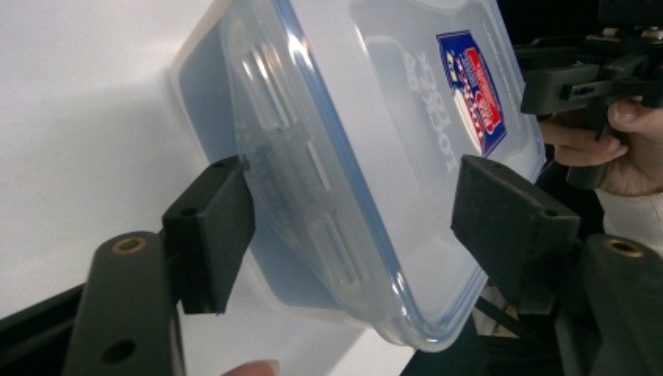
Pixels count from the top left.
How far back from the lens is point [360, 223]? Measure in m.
0.072 meters
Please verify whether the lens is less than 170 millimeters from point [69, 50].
Yes
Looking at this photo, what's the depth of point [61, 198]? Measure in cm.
9.5 centimeters
